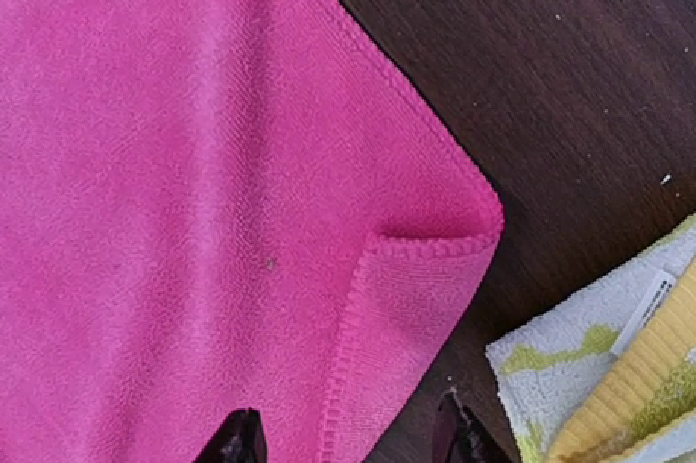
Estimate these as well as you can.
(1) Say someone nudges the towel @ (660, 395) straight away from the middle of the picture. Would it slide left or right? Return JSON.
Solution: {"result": "right"}
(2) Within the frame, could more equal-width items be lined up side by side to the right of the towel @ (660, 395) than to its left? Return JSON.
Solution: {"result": "no"}
